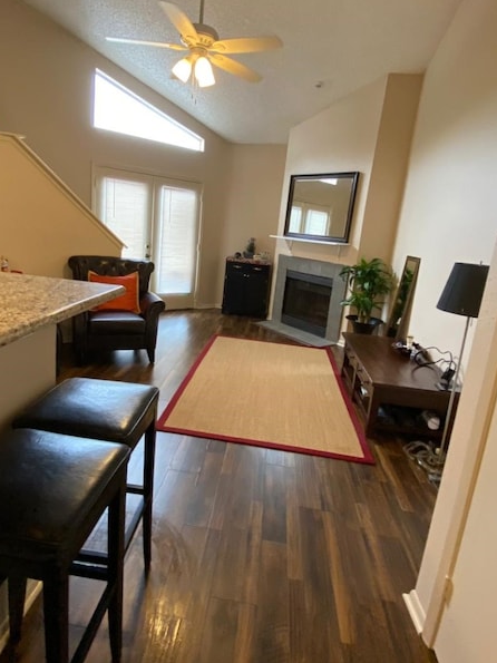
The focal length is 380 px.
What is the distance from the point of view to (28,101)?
148 inches

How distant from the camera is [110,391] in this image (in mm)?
1414

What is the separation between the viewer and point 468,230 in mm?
2743

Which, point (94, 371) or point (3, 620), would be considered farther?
point (94, 371)

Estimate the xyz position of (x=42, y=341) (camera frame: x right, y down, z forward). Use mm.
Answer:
(-750, 30, 1360)

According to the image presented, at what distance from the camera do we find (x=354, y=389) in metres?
3.54

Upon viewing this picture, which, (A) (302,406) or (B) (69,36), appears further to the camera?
(B) (69,36)

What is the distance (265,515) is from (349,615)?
57 cm

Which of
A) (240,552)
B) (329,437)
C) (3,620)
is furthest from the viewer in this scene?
(329,437)

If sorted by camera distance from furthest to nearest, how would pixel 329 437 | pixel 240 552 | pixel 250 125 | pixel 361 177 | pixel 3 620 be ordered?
pixel 250 125
pixel 361 177
pixel 329 437
pixel 240 552
pixel 3 620

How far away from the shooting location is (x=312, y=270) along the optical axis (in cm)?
539

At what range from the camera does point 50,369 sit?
1442 millimetres

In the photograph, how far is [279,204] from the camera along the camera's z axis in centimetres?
642

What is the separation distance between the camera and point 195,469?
2288 mm

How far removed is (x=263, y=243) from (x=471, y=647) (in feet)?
19.6

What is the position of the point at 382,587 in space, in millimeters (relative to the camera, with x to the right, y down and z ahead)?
(558, 1059, 1677)

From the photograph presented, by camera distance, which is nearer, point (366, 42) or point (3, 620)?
point (3, 620)

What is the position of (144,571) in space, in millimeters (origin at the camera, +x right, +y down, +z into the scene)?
(-429, 970, 1616)

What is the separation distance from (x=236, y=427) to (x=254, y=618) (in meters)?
1.36

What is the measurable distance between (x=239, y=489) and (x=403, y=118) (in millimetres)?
4271

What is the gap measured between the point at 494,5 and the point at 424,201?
60.2 inches

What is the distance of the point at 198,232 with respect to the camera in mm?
6155

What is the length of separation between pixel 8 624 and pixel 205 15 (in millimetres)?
4297
